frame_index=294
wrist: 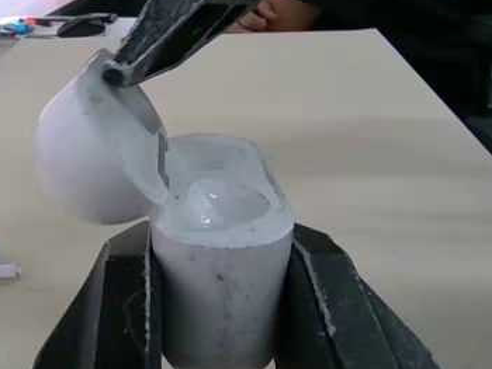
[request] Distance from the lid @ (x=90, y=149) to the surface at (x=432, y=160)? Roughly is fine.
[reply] That's roughly 31 cm.
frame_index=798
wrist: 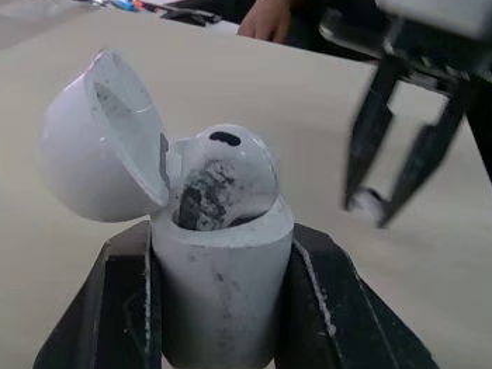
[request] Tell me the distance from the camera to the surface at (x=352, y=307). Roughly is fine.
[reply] Its depth is about 7 cm.
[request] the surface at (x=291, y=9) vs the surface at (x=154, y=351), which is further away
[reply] I'd go with the surface at (x=291, y=9).
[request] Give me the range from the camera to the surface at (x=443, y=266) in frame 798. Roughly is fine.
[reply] 28 cm from the camera.
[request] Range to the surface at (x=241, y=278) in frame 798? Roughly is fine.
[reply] Roughly 7 cm from the viewpoint.
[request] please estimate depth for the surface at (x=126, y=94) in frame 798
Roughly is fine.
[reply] About 8 cm from the camera.
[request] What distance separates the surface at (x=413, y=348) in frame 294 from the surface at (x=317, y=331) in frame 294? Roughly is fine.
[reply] It's about 1 cm.
